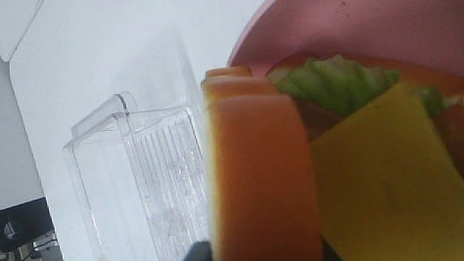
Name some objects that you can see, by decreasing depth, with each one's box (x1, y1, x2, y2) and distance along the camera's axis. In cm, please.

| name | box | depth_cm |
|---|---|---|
| ham slice | [295, 99, 343, 141] | 18.1 |
| green lettuce | [275, 55, 443, 117] | 17.2 |

